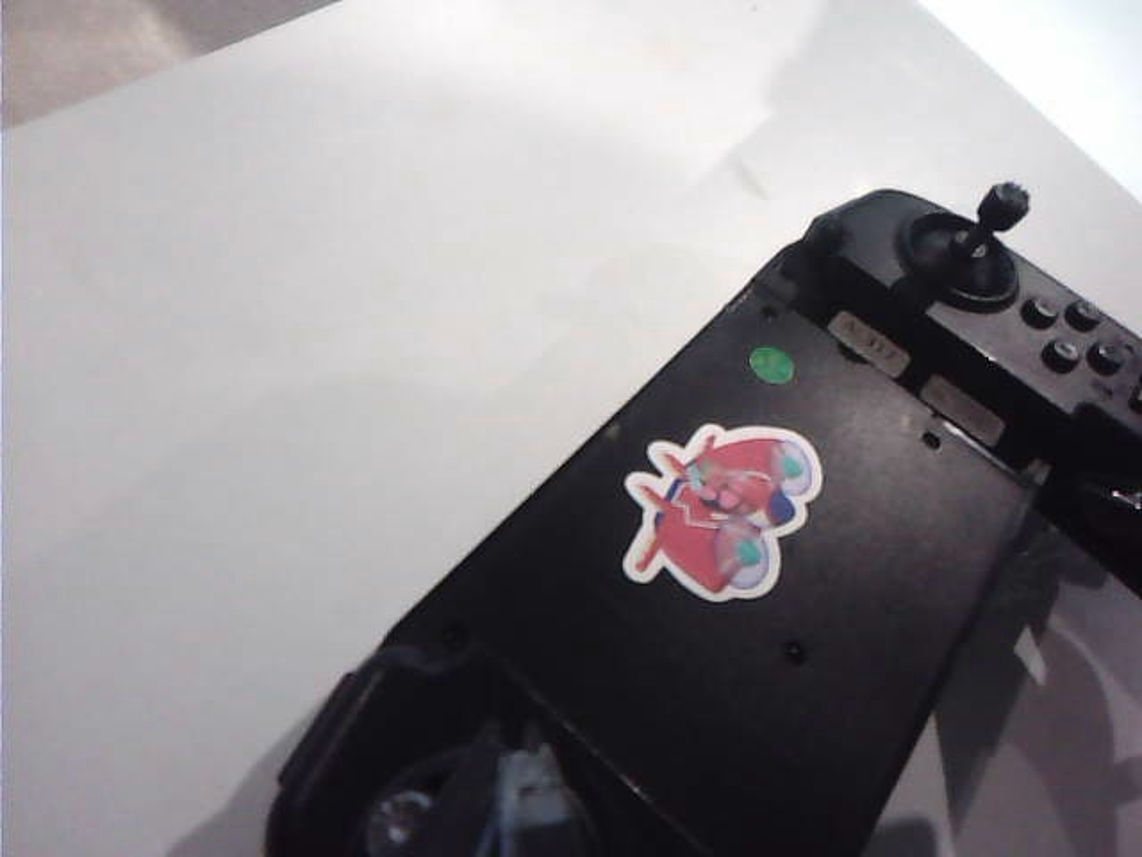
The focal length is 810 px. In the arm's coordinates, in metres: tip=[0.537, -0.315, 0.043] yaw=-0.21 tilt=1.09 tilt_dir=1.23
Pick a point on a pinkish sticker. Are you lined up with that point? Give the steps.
Pinkish sticker: pixel (727, 491)
Spot straight below the gripper: (439, 824)
Offset right in the image ≈ 0.048 m
Offset up in the image ≈ 0.061 m
Image right, in the arm's axes = (cos(yaw), sin(yaw)) = (cos(-0.21), sin(-0.21)) = (0.978, -0.208)
Image up, in the arm's axes = (-sin(yaw), cos(yaw)) = (0.208, 0.978)
Move = offset right × image right + offset up × image up = 0.048 × (0.978, -0.208) + 0.061 × (0.208, 0.978) = (0.060, 0.050) m
New position = tip + move = (0.537, -0.315) + (0.060, 0.050) = (0.597, -0.265) m
Length of the move = √(0.060² + 0.050²) = 0.078 m
Lined up (within 0.02 m)? 0.078 ≥ 0.02, so no
